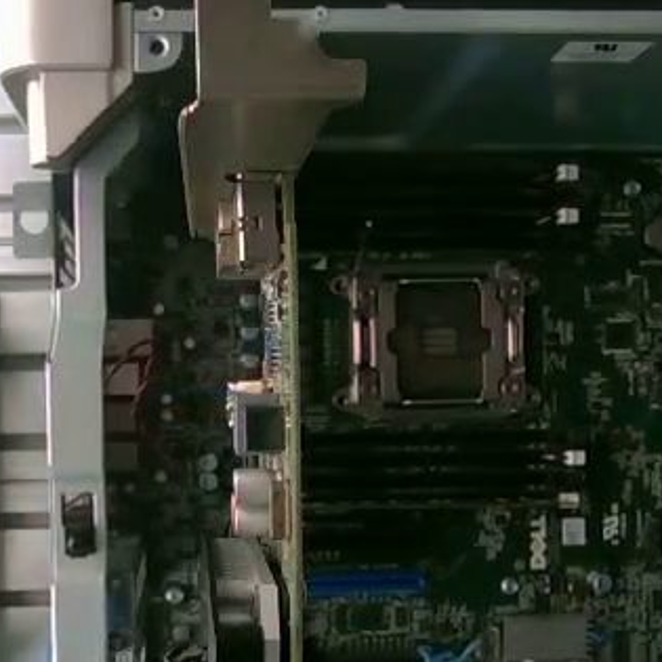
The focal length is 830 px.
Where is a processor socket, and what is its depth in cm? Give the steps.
Position in the image: (436, 339)
Edges: (352, 343), (523, 340)
Size in pixels = √((523 - 352)² + (343 - 340)²) = 171 px
True size ≈ 8.3 cm
Distance from the camera = focal length · true size / size in pixels = 830 · 8.3 / 171 = 40.3 cm
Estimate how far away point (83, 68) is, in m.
0.251
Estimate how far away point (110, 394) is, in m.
0.374
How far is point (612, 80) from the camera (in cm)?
31.7
